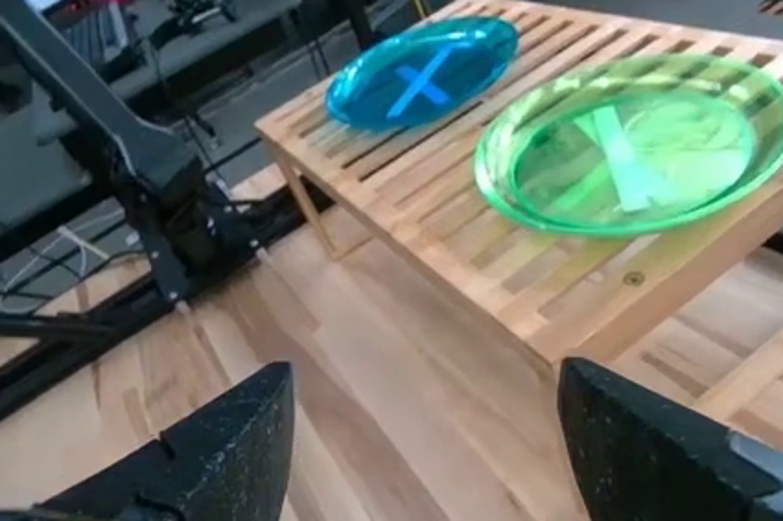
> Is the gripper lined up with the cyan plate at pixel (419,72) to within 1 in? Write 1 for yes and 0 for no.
0
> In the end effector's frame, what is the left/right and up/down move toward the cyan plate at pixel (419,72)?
Right 2.6 cm, then up 4.5 cm
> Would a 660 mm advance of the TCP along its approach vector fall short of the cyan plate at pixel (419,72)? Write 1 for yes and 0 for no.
0
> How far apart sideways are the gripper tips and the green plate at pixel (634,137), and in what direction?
Right 13.4 cm
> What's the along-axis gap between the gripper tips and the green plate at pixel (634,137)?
24.4 cm
